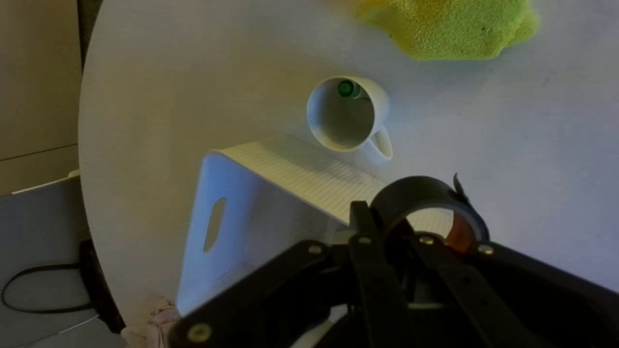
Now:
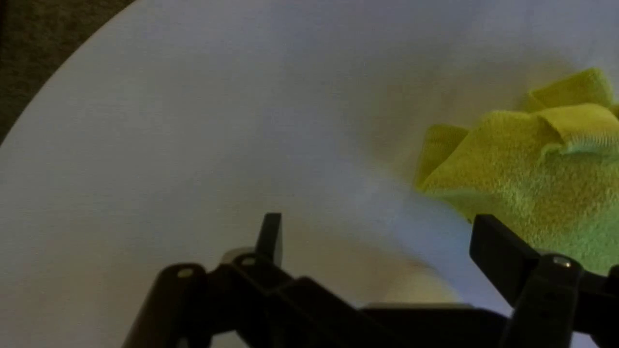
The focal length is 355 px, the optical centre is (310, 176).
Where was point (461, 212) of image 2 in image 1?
[388, 32]
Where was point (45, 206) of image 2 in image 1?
[126, 78]
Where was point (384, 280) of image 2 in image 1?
hidden
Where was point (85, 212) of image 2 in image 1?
[151, 78]
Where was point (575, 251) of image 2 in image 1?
[447, 39]
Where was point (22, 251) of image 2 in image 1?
[118, 112]
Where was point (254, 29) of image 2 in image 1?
out of view
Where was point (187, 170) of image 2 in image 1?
[210, 34]
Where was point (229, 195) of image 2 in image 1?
[239, 49]
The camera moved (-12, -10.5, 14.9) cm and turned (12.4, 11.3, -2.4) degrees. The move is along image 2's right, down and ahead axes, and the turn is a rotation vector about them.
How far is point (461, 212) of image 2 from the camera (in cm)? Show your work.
Same point in image 1: (388, 32)
Lens distortion: small
With the camera's turn undone = (388, 32) rotated by (-12.4, -11.3, 2.4) degrees = (318, 120)
Disparity in x = 318 - 461 = -143 px
Pixels from centre = 318 - 310 = 8 px
Depth = (focal length * move right - pixels from centre * move ahead) / disparity = (355 * (-12) - 8 * 14.9) / (-143) = (-4260 - 119.2) / (-143) = -4379.2 / (-143) = 30.6 cm
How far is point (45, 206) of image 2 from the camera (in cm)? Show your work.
Same point in image 1: (126, 78)
Lens distortion: small
With the camera's turn undone = (126, 78) rotated by (-12.4, -11.3, 2.4) degrees = (39, 140)
Disparity in y = 140 - 206 = -66 px
Pixels from centre = 140 - 176 = -36 px
Depth = (focal length * move down - pixels from centre * move ahead) / disparity = (355 * (-10.5) - (-36) * 14.9) / (-66) = (-3727.5 - (-536.4)) / (-66) = -3191.1 / (-66) = 48.4 cm
